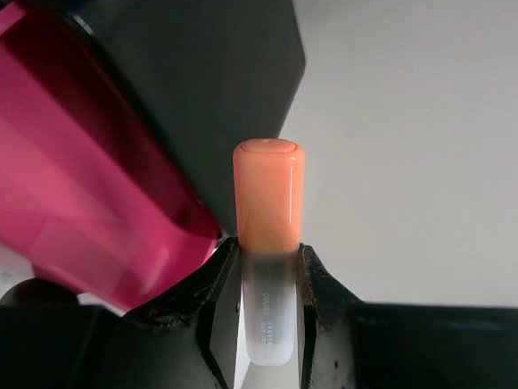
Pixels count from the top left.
How long is it, the orange cap (centimeters)? -> 4.1 centimeters
How wide is the orange cap, for grasping purposes (centimeters)? -> 2.3 centimeters
